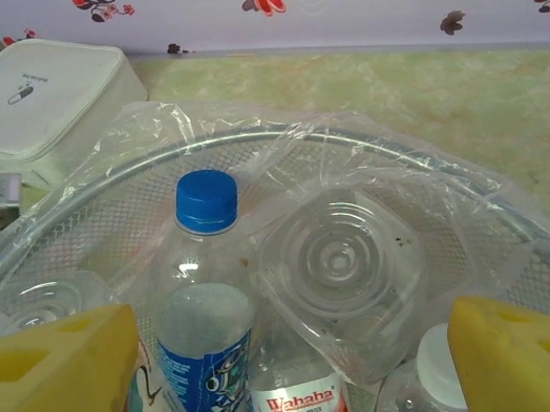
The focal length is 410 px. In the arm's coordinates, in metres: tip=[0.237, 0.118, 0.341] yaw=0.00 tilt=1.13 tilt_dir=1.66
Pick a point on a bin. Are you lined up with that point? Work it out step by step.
Bin: at (386, 155)
Going straight down, the gripper lands: below the picture
Gap right in the picture ~ 0.034 m
Gap up in the picture ~ 0.081 m
Picture right, in the arm's axes = (cos(yaw), sin(yaw)) = (cos(0.00), sin(0.00)) = (1.000, 0.000)
Picture up, in the arm's axes = (-sin(yaw), cos(yaw)) = (0.000, 1.000)
Move = gap right * picture right + gap up * picture up = 0.034 * (1.000, 0.000) + 0.081 * (0.000, 1.000) = (0.034, 0.081) m
New position = tip + move = (0.237, 0.118) + (0.034, 0.081) = (0.271, 0.199) m
Distance to move = sqrt(0.034**2 + 0.081**2) = 0.088 m
Lined up (within 0.02 m)? 0.088 >= 0.02, so no
